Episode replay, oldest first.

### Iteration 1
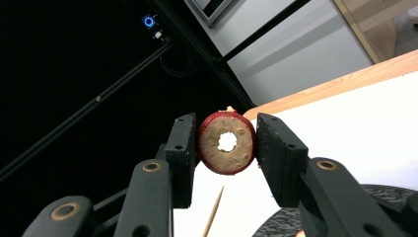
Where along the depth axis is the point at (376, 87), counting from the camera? 304 mm
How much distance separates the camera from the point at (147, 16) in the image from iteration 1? 1402 mm
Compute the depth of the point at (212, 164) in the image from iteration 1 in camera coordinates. 100 mm

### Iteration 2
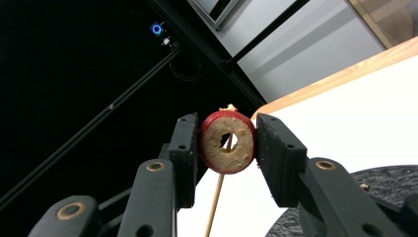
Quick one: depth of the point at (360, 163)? 217 mm
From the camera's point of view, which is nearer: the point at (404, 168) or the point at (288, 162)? the point at (288, 162)
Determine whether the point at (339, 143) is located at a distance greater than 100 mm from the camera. yes

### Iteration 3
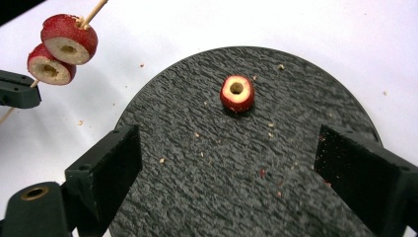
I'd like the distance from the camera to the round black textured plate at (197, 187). 168 mm
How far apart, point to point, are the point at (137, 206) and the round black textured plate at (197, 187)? 48 mm
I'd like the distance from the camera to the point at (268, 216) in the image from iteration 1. 260 mm
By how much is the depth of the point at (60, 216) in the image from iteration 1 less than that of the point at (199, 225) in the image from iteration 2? 321 mm

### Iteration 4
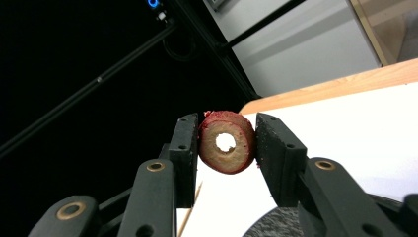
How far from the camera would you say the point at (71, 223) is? 49 mm
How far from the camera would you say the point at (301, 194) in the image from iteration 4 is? 69 mm
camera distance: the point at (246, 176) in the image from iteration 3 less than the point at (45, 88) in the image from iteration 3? yes

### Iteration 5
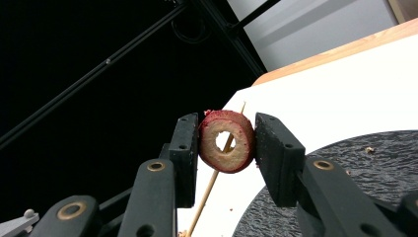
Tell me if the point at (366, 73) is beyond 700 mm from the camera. no
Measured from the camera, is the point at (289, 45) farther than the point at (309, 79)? yes
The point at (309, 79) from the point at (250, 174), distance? 207 mm
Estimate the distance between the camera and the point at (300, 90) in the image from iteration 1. 1579 mm
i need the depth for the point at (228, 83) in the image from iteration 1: 1506 mm
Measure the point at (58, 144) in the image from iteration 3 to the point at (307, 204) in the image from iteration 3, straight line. 240 mm
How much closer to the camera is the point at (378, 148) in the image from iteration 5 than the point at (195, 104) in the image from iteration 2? 1304 mm
